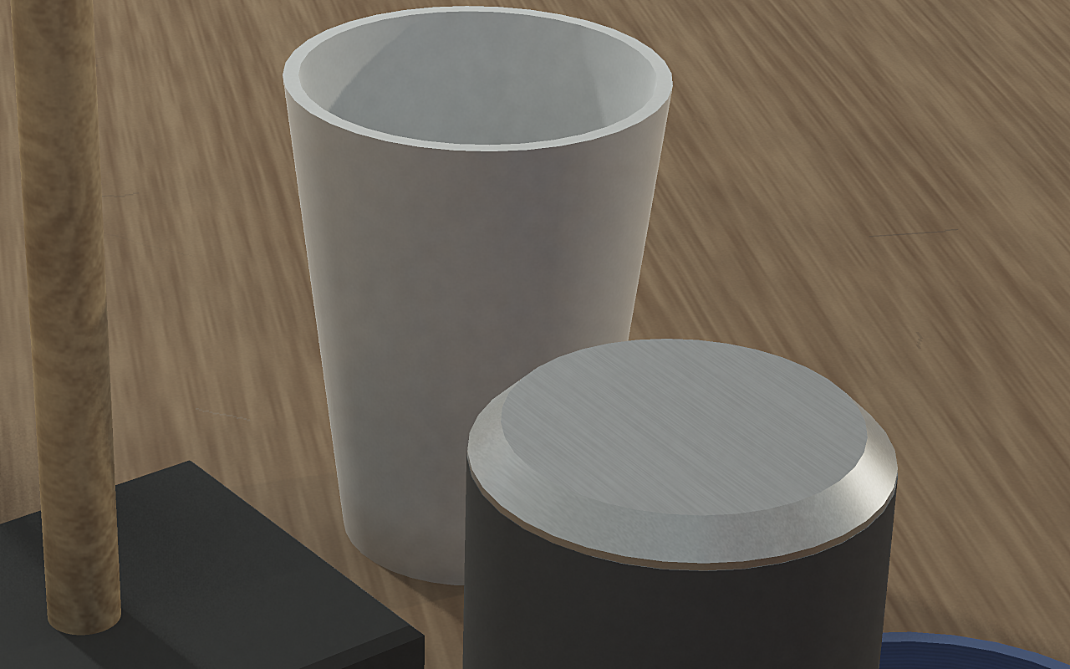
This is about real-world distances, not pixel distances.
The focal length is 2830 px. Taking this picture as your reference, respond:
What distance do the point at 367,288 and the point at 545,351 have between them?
0.04m

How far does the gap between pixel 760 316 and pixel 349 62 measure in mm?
152

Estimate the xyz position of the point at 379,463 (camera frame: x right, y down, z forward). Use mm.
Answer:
(-30, 25, 555)

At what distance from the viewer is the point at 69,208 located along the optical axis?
0.48 m

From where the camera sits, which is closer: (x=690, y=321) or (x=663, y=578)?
(x=663, y=578)

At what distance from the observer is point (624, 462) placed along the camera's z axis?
1.109ft

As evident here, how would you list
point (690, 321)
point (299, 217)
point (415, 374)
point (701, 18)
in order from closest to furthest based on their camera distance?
point (415, 374), point (690, 321), point (299, 217), point (701, 18)

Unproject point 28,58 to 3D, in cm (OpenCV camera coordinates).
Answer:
(-8.4, -4.6, 46.7)

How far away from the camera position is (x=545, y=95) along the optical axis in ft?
1.89

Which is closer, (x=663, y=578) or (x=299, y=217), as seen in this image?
(x=663, y=578)

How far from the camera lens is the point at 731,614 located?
329 mm

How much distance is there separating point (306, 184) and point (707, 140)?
0.25 meters

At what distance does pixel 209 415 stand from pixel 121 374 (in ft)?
0.09

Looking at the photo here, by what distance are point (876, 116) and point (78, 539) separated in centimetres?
34.6

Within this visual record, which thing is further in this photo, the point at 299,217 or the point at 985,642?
the point at 299,217

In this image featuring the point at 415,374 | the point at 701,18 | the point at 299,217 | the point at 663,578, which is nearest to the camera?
the point at 663,578

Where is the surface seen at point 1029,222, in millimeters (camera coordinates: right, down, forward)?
(127, -29, 728)

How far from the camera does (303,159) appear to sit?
1.751ft

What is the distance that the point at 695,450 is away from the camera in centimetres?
34.1

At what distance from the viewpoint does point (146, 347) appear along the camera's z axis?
25.68 inches

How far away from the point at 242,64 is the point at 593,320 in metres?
0.30

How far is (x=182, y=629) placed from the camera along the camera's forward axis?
52.0cm

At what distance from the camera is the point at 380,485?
21.96 inches
